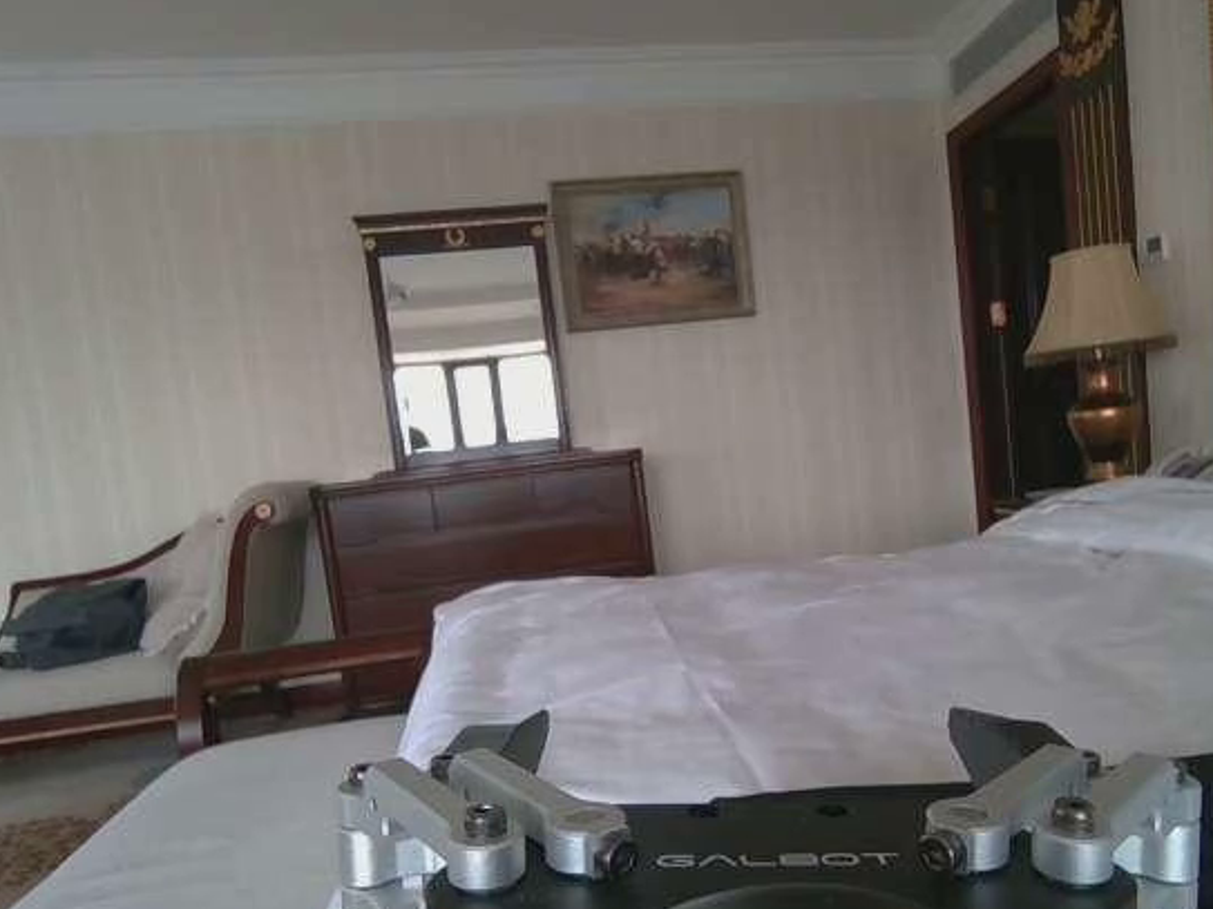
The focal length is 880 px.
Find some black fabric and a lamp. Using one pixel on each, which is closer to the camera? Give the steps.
Black fabric: at (81, 624), depth ≈ 284.4 cm
Lamp: at (1097, 318), depth ≈ 255.6 cm
Compare the depths: 255.6 < 284.4
Answer: lamp
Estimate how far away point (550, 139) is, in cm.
357.2
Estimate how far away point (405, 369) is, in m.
3.479
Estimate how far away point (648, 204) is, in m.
3.655
